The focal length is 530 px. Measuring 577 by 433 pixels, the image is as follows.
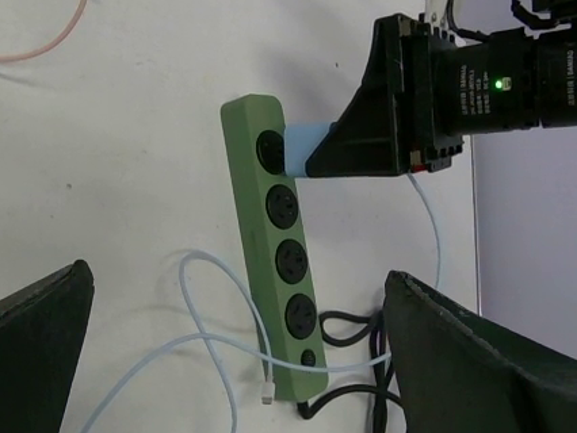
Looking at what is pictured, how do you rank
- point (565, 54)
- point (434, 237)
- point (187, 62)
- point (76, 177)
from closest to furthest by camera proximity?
1. point (565, 54)
2. point (76, 177)
3. point (187, 62)
4. point (434, 237)

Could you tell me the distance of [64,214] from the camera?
321 millimetres

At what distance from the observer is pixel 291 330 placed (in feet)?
1.37

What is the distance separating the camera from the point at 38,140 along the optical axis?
314 millimetres

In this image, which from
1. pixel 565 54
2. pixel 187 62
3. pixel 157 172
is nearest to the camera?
pixel 565 54

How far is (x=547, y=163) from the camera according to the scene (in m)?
0.81

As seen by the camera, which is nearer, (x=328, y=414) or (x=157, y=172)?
(x=157, y=172)

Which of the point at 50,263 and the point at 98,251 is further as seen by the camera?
the point at 98,251

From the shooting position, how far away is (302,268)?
436 millimetres

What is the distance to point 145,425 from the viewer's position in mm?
343

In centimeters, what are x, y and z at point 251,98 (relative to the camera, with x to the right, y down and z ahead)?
(-3.0, -9.4, 42.1)

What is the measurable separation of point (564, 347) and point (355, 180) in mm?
414

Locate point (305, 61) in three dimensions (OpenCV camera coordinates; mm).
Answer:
(16, -155, 531)

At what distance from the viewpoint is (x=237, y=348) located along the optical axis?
0.41 meters

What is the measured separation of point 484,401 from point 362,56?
572mm

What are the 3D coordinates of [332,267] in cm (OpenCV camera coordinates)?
(4.2, 4.9, 51.7)

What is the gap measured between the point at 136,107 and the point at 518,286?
2.106 ft

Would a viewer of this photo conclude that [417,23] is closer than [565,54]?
No

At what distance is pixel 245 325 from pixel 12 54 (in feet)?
0.83

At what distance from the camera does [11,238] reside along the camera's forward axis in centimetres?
29.5

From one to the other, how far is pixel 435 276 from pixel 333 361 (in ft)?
0.78

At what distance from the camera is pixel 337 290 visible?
1.696ft

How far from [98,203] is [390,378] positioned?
0.35 m
